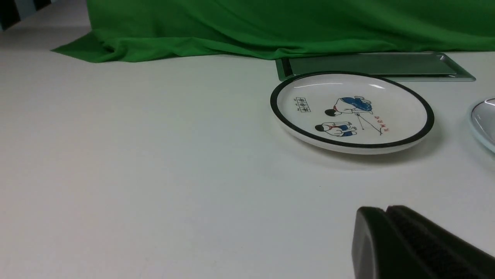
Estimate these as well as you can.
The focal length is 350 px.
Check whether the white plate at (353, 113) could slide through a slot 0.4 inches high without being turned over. No.
